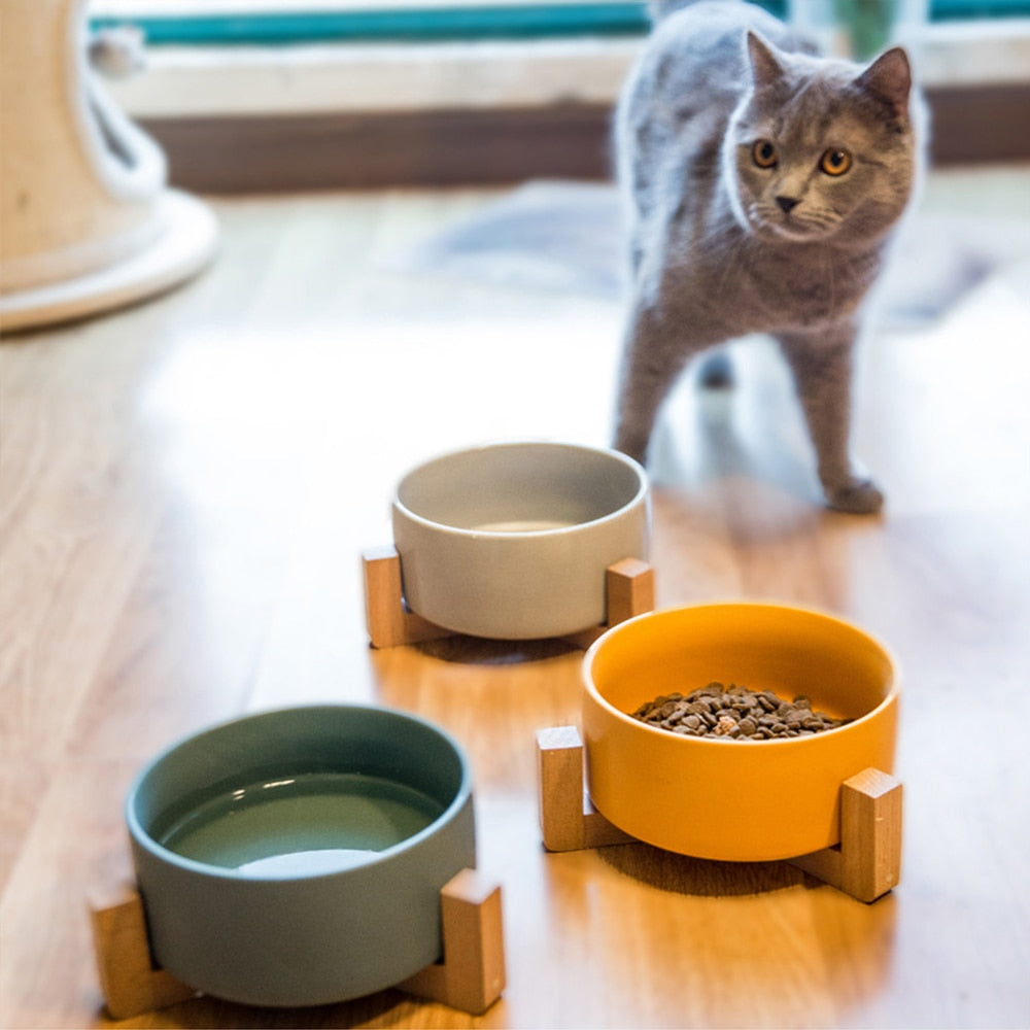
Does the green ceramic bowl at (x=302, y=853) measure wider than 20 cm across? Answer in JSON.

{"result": false}

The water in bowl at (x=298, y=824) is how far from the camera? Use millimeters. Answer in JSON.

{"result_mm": 932}

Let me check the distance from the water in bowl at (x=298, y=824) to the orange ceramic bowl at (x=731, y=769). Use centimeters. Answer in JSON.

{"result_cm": 17.9}

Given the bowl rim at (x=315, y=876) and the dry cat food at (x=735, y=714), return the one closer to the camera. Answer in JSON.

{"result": "bowl rim"}

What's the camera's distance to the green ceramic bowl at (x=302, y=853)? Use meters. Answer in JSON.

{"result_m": 0.919}

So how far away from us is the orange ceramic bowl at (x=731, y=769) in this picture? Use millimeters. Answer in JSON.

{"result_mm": 893}

